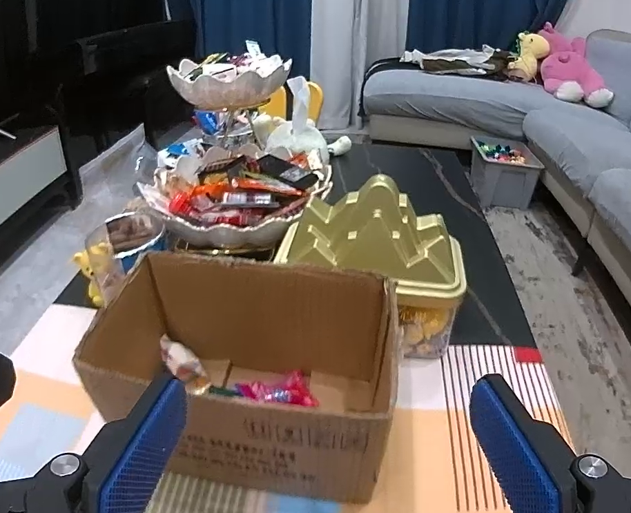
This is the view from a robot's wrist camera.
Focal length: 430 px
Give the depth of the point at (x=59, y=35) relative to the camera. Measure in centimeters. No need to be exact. 154
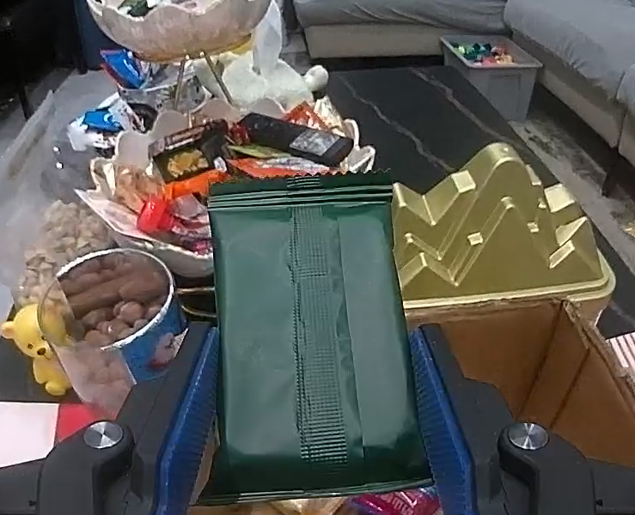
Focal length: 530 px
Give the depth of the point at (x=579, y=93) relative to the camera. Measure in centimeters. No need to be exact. 134
